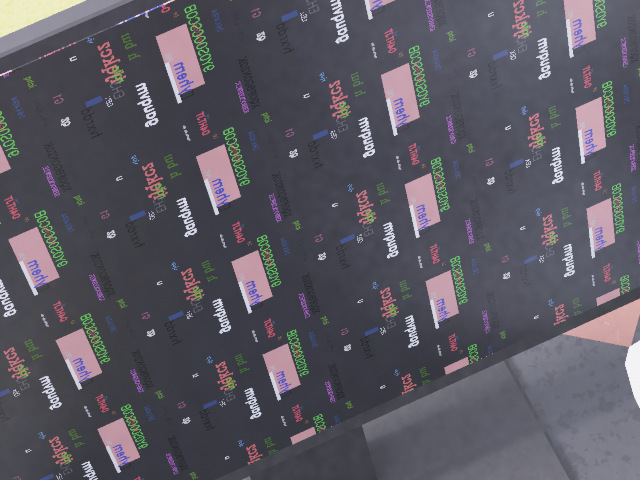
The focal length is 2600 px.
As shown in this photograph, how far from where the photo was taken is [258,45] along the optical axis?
901 millimetres

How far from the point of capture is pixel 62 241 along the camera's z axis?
3.097 feet

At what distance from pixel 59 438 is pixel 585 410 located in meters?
0.29

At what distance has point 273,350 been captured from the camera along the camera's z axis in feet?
3.48

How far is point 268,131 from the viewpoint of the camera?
3.093 feet

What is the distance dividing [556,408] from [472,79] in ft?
1.00

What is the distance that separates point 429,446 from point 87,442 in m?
0.22

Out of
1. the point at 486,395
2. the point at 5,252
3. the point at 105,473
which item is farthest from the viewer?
the point at 486,395

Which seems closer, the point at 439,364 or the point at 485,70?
the point at 485,70

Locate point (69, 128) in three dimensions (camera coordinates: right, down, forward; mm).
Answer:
(-86, -38, 894)

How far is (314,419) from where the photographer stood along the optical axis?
1.12 meters

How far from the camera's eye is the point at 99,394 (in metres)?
1.03

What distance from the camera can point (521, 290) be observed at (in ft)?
3.62

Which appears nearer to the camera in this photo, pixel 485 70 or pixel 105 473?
pixel 485 70

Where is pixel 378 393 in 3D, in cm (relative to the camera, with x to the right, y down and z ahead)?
(2.5, 6.6, 112.4)

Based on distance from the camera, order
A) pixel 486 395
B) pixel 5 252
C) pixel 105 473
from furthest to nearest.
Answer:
pixel 486 395 > pixel 105 473 > pixel 5 252

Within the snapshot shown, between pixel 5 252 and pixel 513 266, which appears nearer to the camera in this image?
pixel 5 252

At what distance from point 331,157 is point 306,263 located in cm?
6.4

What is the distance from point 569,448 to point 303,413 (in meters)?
0.17

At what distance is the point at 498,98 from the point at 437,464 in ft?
0.92

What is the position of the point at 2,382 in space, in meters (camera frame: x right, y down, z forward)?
(-0.122, 0.055, 0.999)

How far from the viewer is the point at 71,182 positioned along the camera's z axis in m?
0.92

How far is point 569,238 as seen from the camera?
1.09 metres
